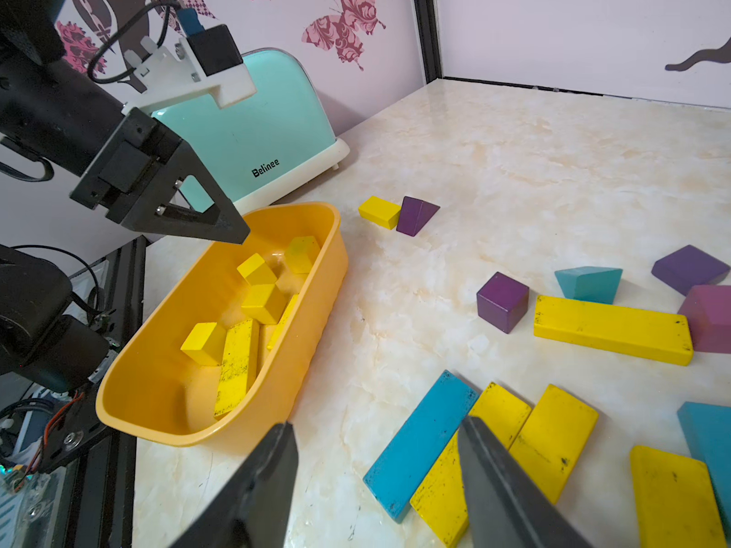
<question>Give the depth of the spot at (400, 249) relative to the camera.</question>
<answer>approx. 0.356 meters</answer>
<question>in the picture how much farther away the spot at (559, 144) is than the spot at (471, 326)</question>
<answer>approx. 0.127 meters</answer>
<question>Of the spot at (183, 392) and the spot at (511, 501), which sits deeper in the scene?</question>
<answer>the spot at (183, 392)</answer>
<question>What is the depth value of the spot at (29, 358)?</question>
<answer>approx. 0.299 meters</answer>
<question>Is the spot at (366, 309) less than 0.7 meters out from the lens? Return a boolean.</question>
<answer>true</answer>
